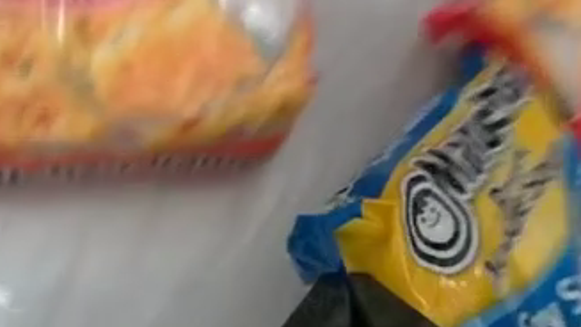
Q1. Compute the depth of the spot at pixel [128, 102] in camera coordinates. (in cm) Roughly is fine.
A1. 14 cm.

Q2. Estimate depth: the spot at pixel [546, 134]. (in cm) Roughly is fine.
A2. 17 cm.

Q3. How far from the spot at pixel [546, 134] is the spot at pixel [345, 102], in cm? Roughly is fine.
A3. 6 cm.

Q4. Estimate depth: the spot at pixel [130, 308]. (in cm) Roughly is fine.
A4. 16 cm.

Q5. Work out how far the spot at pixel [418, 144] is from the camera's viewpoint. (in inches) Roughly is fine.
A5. 6 in.

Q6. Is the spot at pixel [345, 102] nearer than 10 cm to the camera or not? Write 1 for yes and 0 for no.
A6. 0

